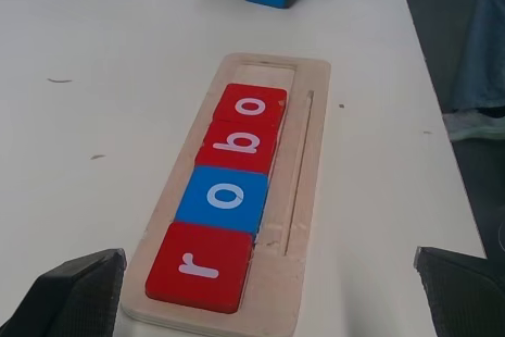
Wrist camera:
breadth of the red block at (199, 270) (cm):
3.3
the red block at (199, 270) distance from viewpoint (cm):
15.1
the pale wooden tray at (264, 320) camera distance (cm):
14.7
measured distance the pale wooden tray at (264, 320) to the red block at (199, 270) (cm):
2.8
